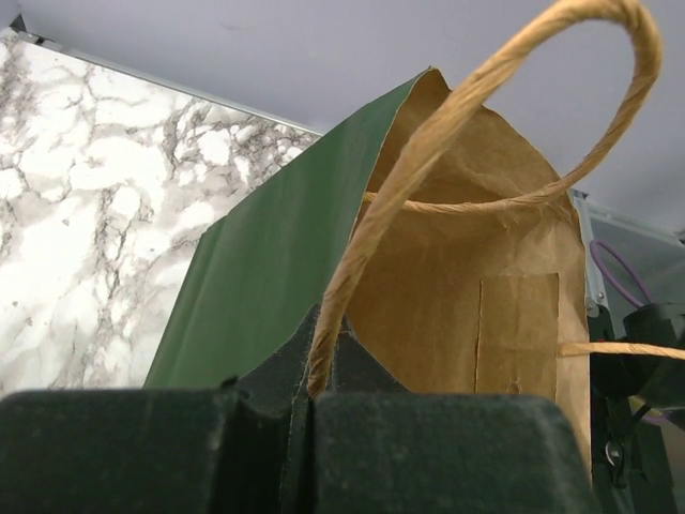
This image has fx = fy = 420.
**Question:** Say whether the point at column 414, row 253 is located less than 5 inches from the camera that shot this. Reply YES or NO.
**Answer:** NO.

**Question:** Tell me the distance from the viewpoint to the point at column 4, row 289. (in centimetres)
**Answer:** Around 36.5 centimetres.

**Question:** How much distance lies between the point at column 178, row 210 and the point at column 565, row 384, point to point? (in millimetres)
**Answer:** Around 398 millimetres.

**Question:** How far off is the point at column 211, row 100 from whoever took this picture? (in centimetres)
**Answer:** Around 55.2 centimetres.

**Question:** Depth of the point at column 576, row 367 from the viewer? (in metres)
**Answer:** Around 0.209 metres.

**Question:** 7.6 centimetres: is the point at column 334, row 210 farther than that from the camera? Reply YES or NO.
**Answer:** YES.

